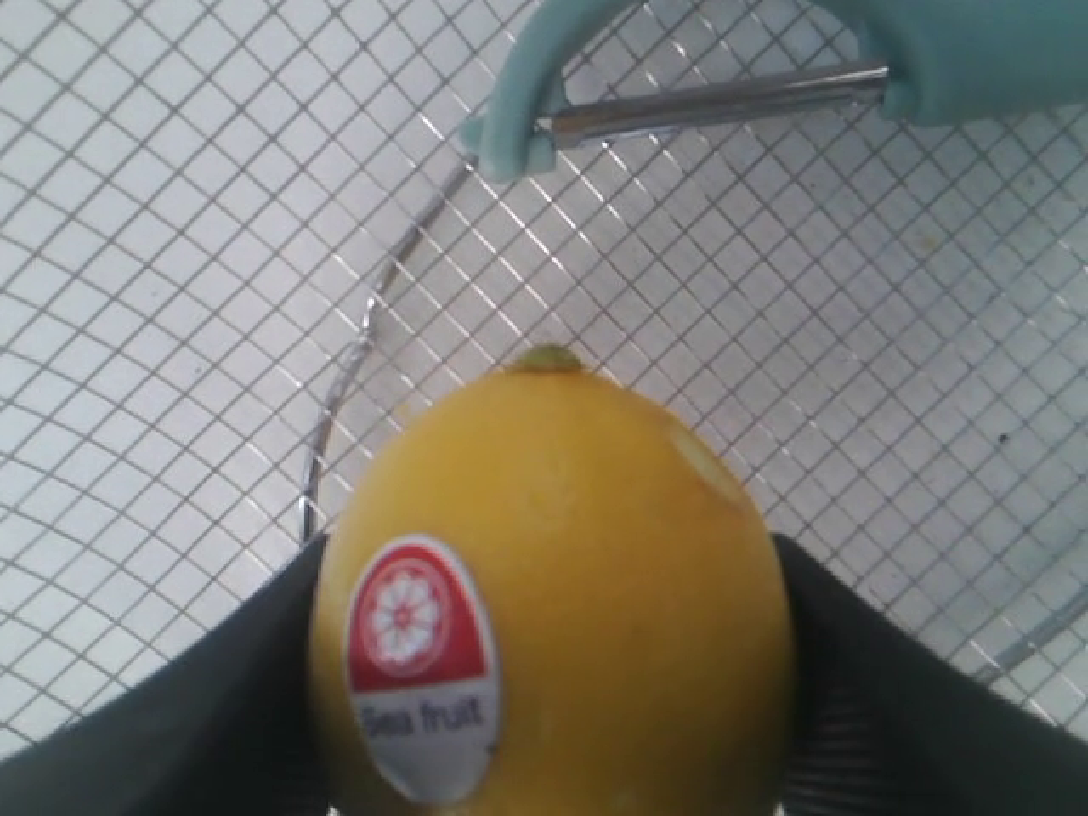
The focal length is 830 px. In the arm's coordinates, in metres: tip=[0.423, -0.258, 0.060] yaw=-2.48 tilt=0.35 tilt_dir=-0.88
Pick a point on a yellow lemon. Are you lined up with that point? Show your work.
Yellow lemon: at (561, 580)
Spot straight below the gripper: (553, 593)
Gap right in the picture ~ 0.001 m
Gap up in the picture ~ 0.012 m
Picture right, in the arm's axes = (cos(yaw), sin(yaw)) = (cos(-2.48), sin(-2.48)) = (-0.789, -0.614)
Picture up, in the arm's axes = (-sin(yaw), cos(yaw)) = (0.614, -0.789)
Move = gap right * picture right + gap up * picture up = 0.001 * (-0.789, -0.614) + 0.012 * (0.614, -0.789) = (0.007, -0.010) m
New position = tip + move = (0.423, -0.258) + (0.007, -0.010) = (0.430, -0.268) m
Length of the move = sqrt(0.007**2 + (-0.010)**2) = 0.012 m
Lined up (within 0.02 m)? 0.012 < 0.02, so yes
